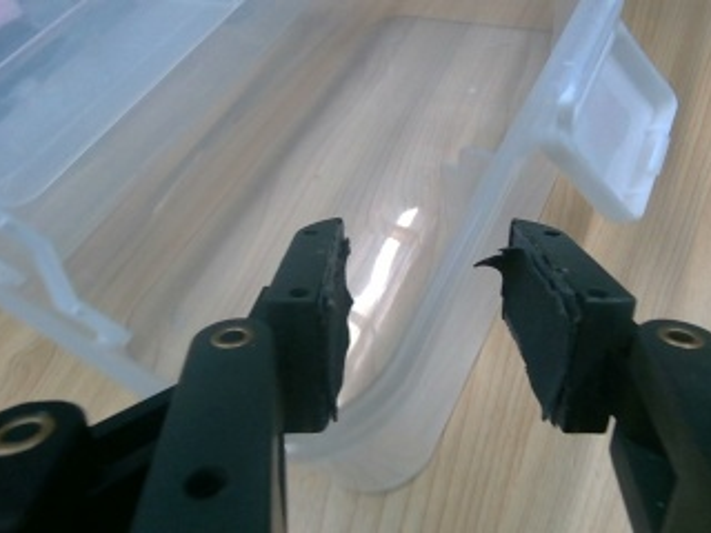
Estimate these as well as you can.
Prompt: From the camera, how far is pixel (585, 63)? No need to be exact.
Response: 6 inches.

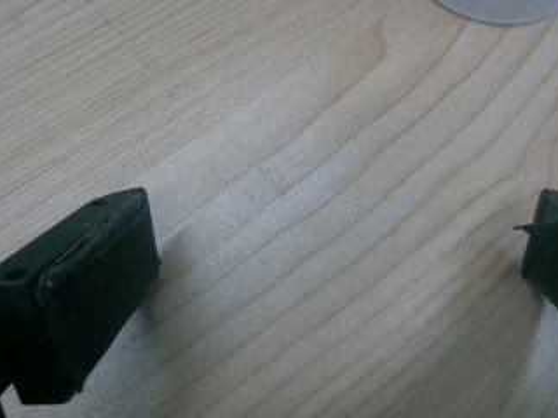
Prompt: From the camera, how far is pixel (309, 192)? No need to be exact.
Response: 4 inches.

